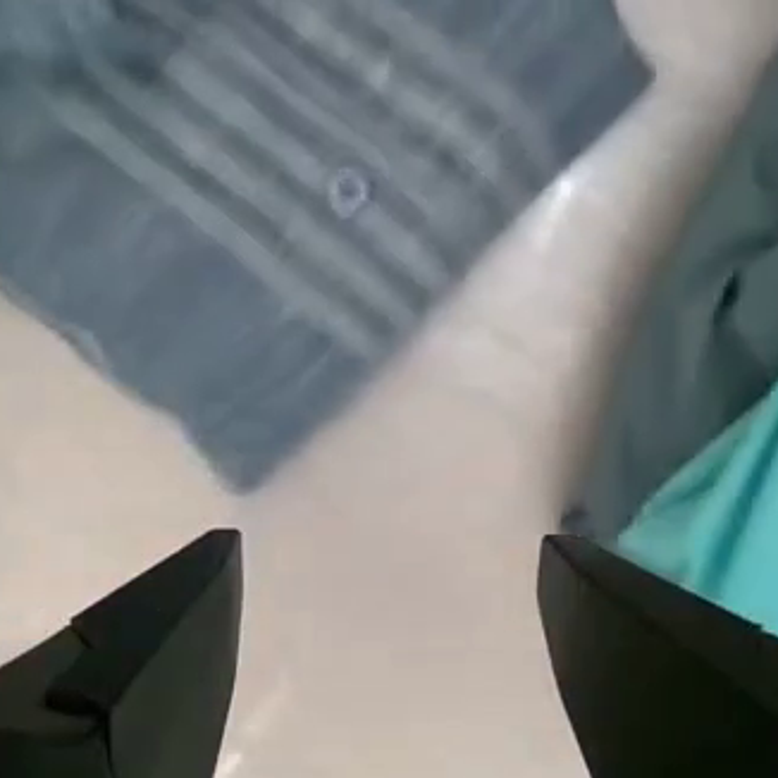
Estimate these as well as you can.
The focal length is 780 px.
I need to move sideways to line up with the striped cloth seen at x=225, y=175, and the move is 0.040 m to the left.
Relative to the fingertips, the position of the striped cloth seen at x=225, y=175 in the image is higher.
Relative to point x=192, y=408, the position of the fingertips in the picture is lower.
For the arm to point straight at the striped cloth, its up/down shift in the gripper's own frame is 0.046 m up.
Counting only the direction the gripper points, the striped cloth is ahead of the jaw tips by 0.169 m.
